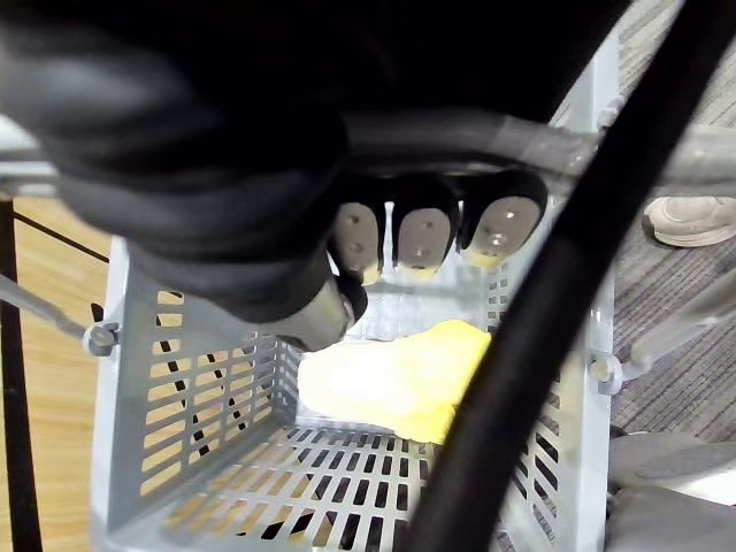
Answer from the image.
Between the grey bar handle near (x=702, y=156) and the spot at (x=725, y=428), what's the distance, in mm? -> 683
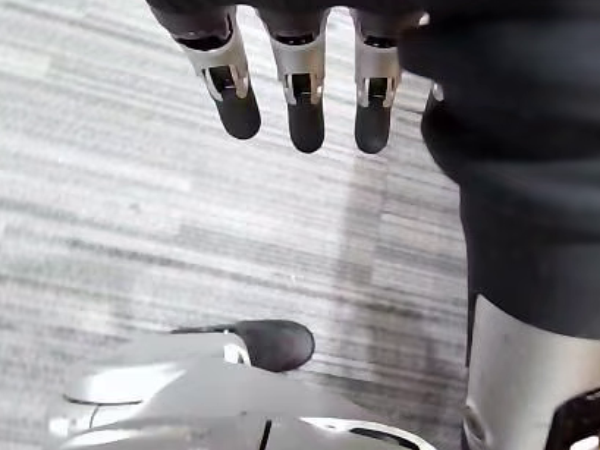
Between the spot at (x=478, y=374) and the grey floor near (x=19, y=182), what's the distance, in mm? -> 665
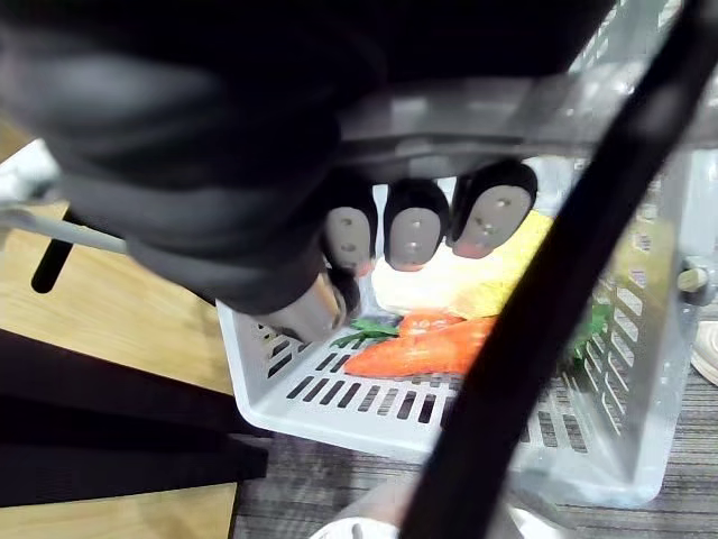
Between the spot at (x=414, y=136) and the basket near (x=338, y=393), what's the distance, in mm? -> 275
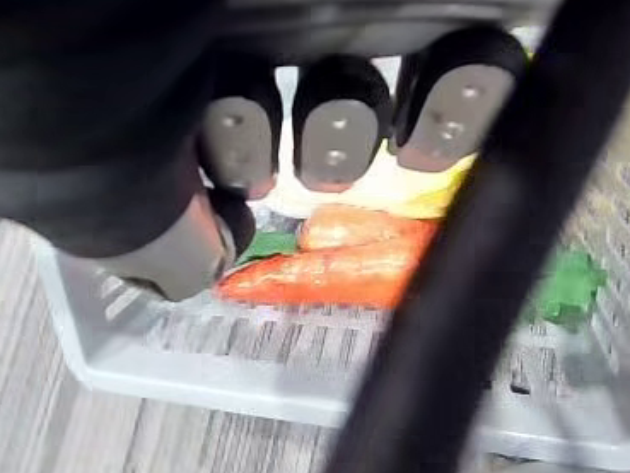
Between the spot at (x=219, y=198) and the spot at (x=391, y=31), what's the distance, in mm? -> 50
